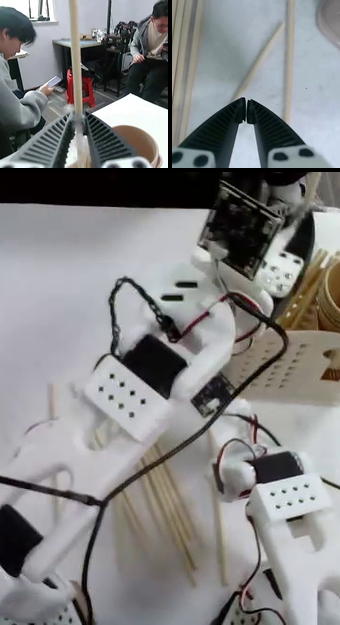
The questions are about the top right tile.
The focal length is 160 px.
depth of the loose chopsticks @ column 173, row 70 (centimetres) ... 14.0
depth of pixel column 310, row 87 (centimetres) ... 15.9
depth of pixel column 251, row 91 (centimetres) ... 15.2
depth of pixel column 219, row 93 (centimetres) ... 14.8
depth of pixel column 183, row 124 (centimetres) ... 14.5
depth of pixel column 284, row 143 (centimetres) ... 8.5
